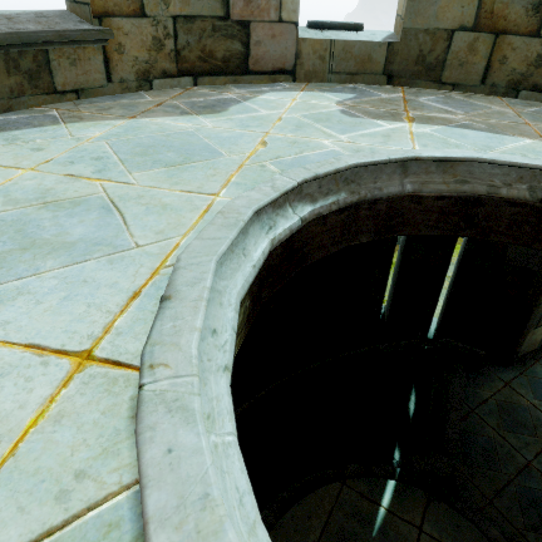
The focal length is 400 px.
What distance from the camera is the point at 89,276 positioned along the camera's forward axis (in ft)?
5.74

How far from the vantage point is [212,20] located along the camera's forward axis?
13.9 ft

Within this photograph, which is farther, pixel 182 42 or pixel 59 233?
pixel 182 42

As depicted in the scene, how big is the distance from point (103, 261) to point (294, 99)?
10.6ft

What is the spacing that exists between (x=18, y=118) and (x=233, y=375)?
19.1 feet

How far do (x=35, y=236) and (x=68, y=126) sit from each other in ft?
5.71

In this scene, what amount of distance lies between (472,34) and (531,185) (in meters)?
2.87

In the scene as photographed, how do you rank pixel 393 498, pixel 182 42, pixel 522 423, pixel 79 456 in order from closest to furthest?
pixel 79 456
pixel 182 42
pixel 393 498
pixel 522 423

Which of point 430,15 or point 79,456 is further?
point 430,15

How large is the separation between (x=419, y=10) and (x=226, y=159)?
3.62 metres

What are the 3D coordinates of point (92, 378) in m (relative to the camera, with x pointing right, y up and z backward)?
(-0.56, -0.33, -1.35)

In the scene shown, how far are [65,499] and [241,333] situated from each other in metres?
1.22

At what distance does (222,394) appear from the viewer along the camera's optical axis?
145 centimetres

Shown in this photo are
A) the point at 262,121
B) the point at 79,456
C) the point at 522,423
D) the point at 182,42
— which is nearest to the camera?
the point at 79,456

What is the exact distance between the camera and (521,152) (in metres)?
3.14

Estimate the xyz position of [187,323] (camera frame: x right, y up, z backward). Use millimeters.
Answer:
(-289, -173, -1461)

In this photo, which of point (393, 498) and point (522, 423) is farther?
point (522, 423)

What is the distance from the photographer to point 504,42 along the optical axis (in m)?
4.45

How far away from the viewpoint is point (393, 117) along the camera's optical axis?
12.6 feet

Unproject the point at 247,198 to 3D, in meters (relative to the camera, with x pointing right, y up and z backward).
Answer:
(-0.13, 0.41, -2.22)

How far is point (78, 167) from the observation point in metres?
2.63

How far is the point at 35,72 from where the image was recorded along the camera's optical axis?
354cm

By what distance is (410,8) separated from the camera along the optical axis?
4490 millimetres
